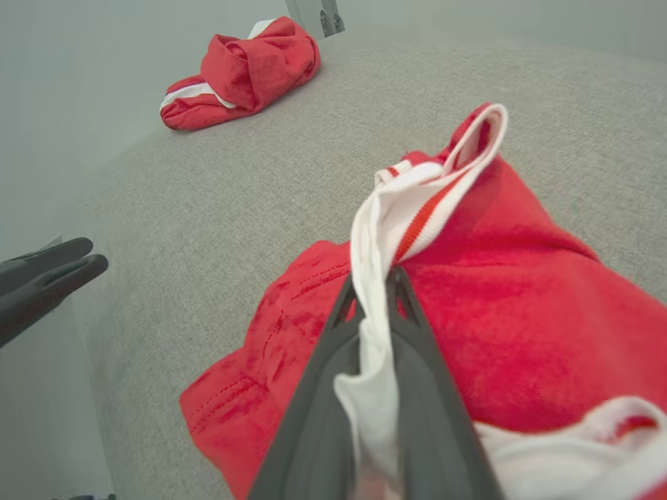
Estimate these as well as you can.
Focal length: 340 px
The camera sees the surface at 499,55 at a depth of 30.3 cm.
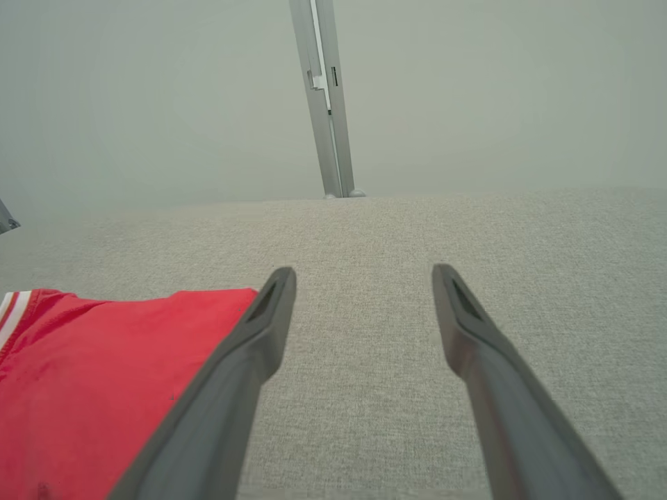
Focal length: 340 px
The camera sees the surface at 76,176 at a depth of 91.7 cm.
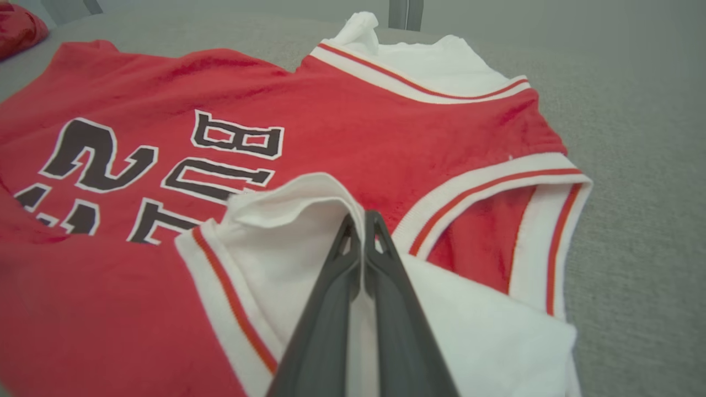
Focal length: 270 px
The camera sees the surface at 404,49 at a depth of 23.6 cm.
